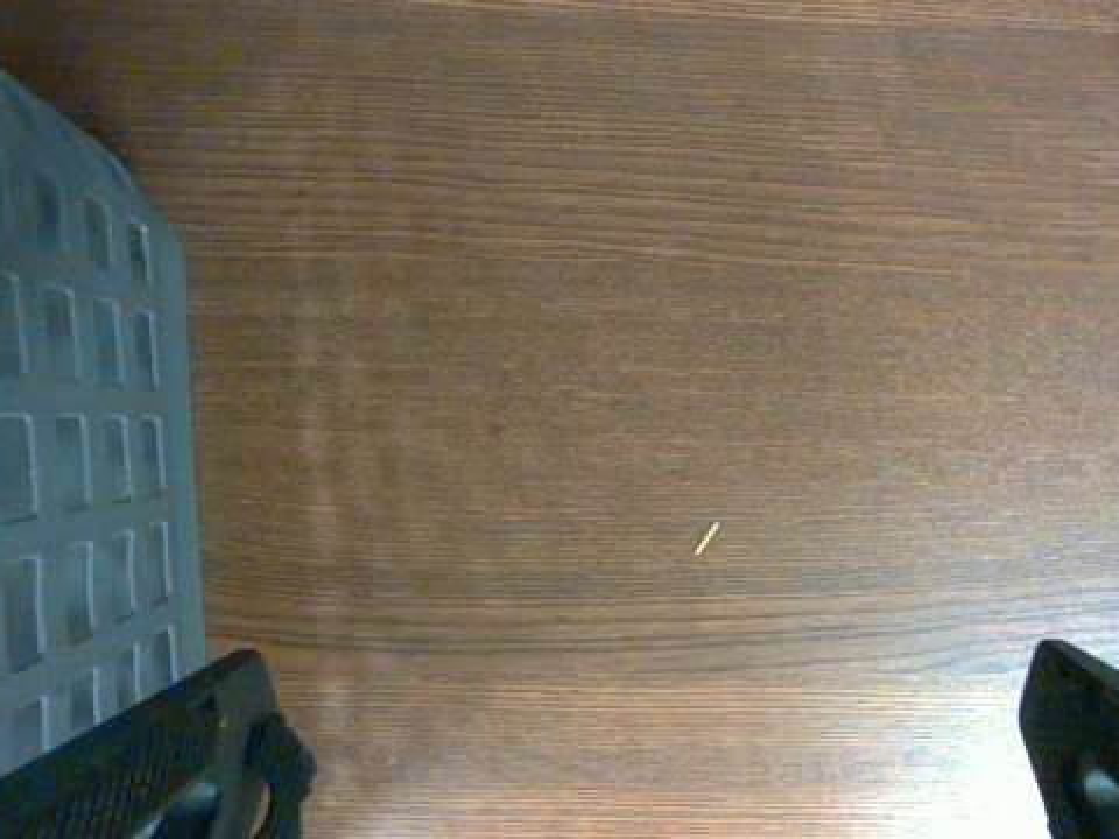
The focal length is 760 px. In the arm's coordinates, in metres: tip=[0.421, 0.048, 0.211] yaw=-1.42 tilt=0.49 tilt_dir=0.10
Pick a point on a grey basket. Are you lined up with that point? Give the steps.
Grey basket: pixel (54, 574)
Spot straight below the gripper: (641, 518)
Offset right in the picture: about -0.170 m
Offset up in the picture: about -0.009 m
Picture right, in the arm's axes = (cos(yaw), sin(yaw)) = (cos(-1.42), sin(-1.42)) = (0.150, -0.989)
Picture up, in the arm's axes = (-sin(yaw), cos(yaw)) = (0.989, 0.150)
Move = offset right * picture right + offset up * picture up = -0.170 * (0.150, -0.989) + (-0.009) * (0.989, 0.150) = (-0.034, 0.167) m
Target = tip + move = (0.421, 0.048) + (-0.034, 0.167) = (0.387, 0.215) m
Length of the move = sqrt((-0.034)^2 + 0.167^2) = 0.170 m
Lined up (within 0.02 m)? 0.170 >= 0.02, so no
